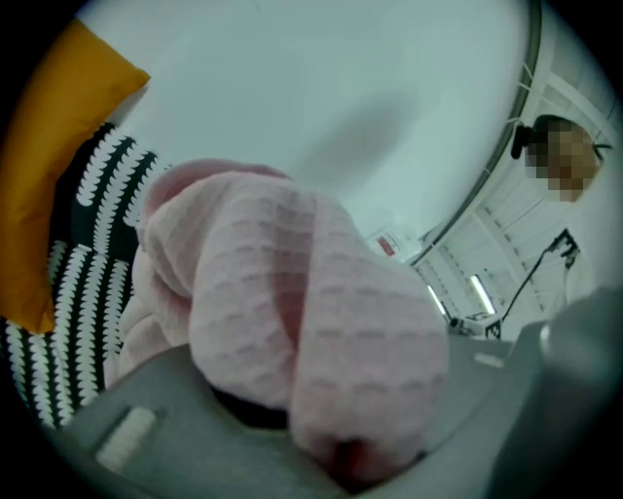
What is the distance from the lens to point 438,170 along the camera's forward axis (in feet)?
2.750

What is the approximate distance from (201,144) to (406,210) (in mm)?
1420

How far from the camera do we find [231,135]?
327 millimetres

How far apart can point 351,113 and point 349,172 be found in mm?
265

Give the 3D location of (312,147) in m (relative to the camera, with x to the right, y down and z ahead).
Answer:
(-0.006, -0.363, 0.466)

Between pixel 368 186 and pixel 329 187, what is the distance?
0.250 metres

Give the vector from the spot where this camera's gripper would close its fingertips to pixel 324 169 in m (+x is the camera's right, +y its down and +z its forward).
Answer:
(0.034, -0.385, 0.455)

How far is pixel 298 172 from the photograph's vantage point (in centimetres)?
53.4

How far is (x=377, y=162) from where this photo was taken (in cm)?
62.4

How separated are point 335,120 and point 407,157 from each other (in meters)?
0.509

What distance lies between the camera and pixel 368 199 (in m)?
0.843

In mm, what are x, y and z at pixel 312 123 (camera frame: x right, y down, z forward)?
(-5, -406, 390)

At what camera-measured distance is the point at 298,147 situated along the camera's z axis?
44.7cm

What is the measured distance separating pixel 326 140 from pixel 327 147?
2.8 cm

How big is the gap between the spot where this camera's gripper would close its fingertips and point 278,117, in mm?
508

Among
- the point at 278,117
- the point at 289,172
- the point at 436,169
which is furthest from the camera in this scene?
the point at 436,169

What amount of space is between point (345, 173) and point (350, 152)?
10.5 centimetres

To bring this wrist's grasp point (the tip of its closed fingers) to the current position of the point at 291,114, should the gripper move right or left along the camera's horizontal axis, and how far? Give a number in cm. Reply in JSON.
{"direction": "left", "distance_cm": 7.6}

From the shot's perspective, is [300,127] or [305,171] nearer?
[300,127]

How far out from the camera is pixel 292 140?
41.8 cm

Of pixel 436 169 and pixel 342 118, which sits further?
pixel 436 169

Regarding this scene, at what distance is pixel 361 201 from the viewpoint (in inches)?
32.92

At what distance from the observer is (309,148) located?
465 millimetres

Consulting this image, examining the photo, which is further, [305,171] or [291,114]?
[305,171]

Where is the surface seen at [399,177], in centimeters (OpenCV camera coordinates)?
(52.1, -43.6, 77.7)

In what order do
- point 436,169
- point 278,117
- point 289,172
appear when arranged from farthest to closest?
point 436,169 → point 289,172 → point 278,117
